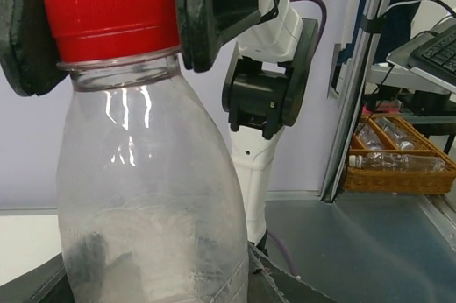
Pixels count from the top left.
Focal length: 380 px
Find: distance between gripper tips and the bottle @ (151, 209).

6.2 cm

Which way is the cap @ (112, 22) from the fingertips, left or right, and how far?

left: 0.9 cm

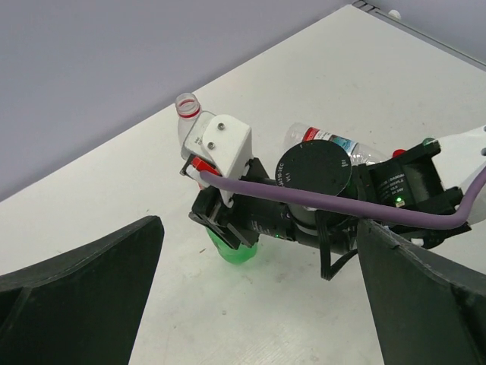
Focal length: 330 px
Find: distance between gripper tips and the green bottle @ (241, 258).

36.4 cm

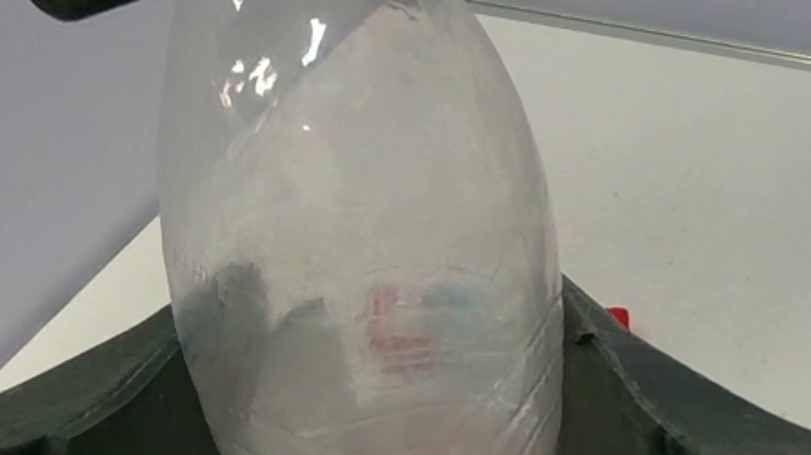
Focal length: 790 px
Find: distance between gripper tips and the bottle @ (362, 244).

6.0 cm

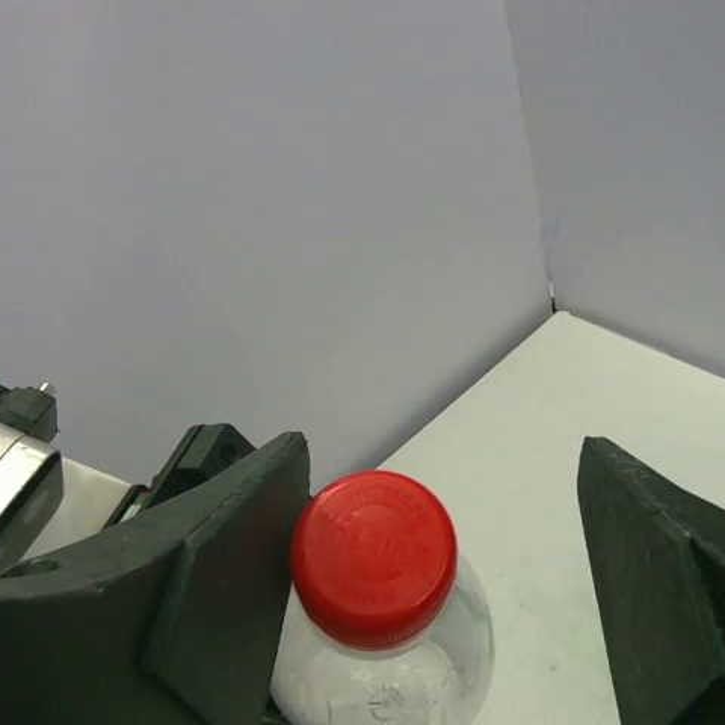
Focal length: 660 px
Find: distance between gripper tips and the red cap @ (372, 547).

3.6 cm

